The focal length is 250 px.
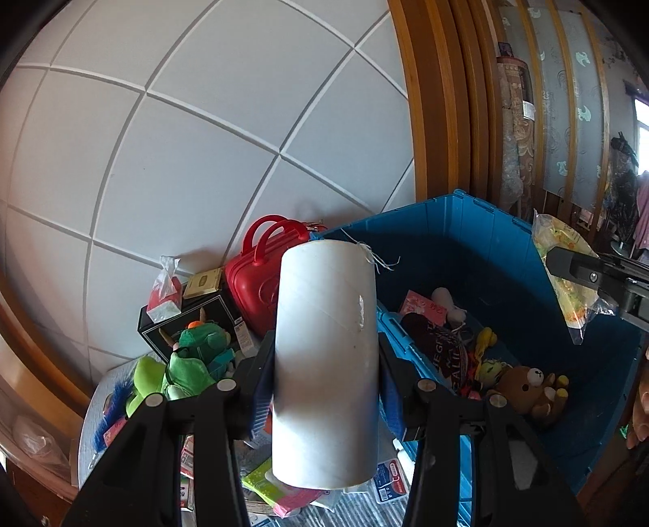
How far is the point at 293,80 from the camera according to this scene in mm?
517

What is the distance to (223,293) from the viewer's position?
0.61 meters

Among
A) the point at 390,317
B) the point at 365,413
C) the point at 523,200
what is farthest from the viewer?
the point at 523,200

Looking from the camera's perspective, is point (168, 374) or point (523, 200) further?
point (523, 200)

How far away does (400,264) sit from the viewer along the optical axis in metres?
0.58

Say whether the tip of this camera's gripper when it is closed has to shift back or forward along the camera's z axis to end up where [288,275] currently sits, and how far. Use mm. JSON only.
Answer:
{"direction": "back", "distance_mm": 27}

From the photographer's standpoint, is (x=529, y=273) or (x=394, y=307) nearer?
(x=529, y=273)

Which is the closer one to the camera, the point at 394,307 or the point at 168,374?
the point at 168,374

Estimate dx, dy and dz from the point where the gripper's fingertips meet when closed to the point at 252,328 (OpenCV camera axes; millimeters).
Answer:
(-191, 111, 506)

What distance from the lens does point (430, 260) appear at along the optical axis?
0.61 metres

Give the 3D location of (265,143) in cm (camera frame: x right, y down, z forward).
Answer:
(-15.5, -34.8, 58.5)

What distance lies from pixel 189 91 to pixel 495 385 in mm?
975

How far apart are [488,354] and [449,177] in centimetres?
60.6

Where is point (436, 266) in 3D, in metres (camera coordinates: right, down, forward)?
(0.307, -0.023, 0.631)

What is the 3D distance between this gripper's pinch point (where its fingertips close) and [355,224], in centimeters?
40.1

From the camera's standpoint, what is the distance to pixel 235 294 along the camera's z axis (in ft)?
1.90

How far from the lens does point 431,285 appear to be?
2.144ft

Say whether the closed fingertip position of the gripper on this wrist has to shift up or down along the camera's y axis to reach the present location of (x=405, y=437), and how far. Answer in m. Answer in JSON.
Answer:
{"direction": "down", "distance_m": 0.017}

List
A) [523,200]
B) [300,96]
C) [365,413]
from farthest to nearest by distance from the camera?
[523,200] → [300,96] → [365,413]

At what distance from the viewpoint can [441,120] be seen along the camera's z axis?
63.6 centimetres

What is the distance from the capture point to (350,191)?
766mm

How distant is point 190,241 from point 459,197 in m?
0.72

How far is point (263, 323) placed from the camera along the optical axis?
0.60 metres

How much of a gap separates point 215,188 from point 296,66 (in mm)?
408

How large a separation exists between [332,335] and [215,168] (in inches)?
24.69

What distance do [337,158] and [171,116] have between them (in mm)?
492

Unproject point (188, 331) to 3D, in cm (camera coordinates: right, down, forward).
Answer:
(-30.9, 13.0, 49.5)
